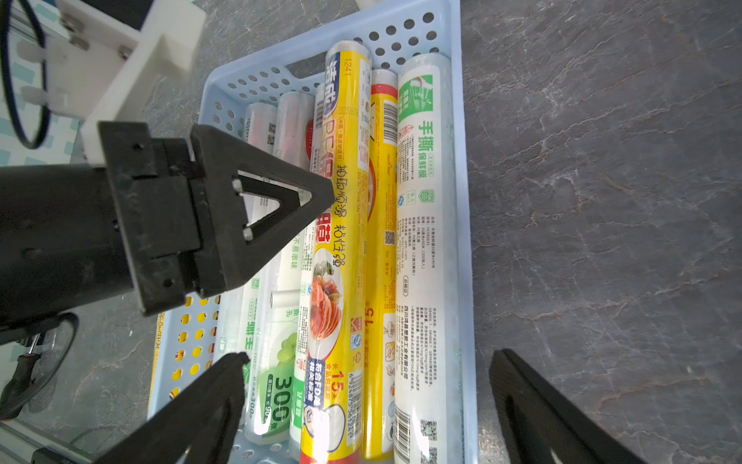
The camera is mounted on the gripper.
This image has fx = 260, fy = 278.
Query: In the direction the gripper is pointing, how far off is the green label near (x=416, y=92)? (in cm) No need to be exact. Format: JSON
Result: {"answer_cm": 17}
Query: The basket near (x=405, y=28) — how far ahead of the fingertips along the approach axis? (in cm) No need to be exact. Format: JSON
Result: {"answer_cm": 19}
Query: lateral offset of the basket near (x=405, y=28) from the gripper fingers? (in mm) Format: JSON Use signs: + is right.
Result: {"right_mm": 31}
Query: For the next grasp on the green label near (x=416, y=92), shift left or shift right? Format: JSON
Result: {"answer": "right"}
